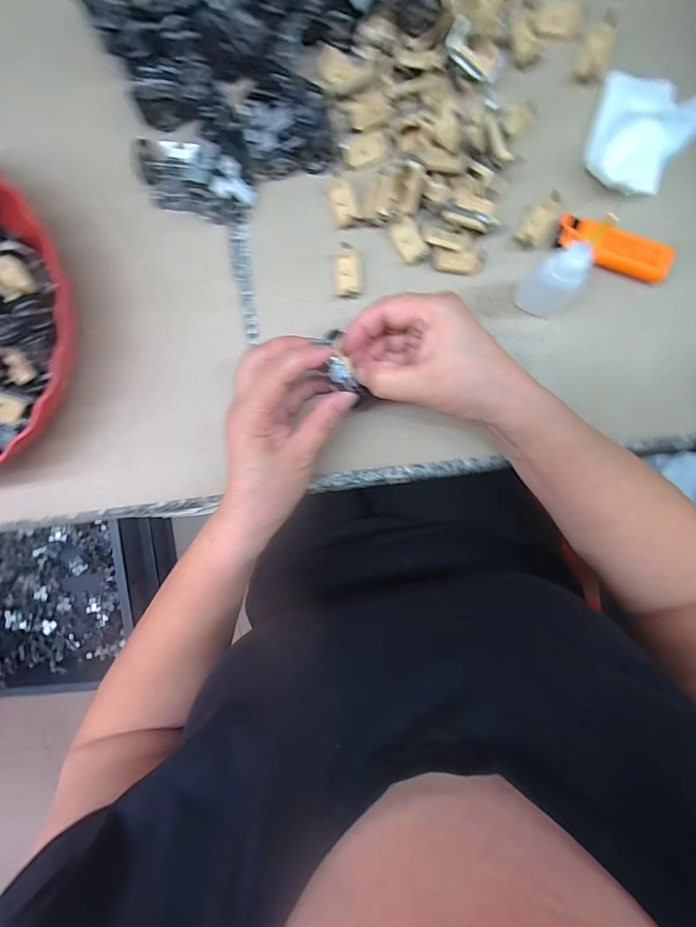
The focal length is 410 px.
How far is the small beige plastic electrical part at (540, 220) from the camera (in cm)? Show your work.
Endpoints: (558, 192), (522, 248)
Physical size ≈ 4.8 cm
Size in the image = √((558 − 522)² + (248 − 192)²) = 67 px
Distance from the camera = focal length × physical size / size in the image = 410 × 4.8 / 67 = 29.4 cm
